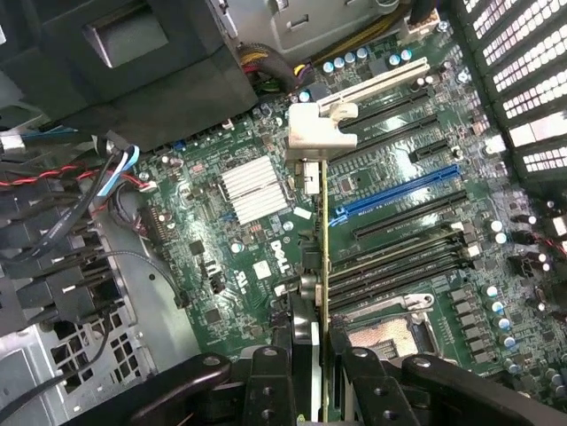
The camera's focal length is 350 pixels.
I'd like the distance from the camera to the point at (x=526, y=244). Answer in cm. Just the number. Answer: 25.4
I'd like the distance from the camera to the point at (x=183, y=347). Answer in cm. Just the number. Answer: 31.3
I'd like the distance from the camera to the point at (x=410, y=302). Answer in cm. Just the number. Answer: 27.3
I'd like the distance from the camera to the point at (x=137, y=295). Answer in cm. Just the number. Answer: 31.5
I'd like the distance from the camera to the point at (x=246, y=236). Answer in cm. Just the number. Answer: 28.2
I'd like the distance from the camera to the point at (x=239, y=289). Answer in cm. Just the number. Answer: 28.8
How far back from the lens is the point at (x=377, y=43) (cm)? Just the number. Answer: 26.9
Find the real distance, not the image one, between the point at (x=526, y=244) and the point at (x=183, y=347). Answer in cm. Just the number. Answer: 29.2
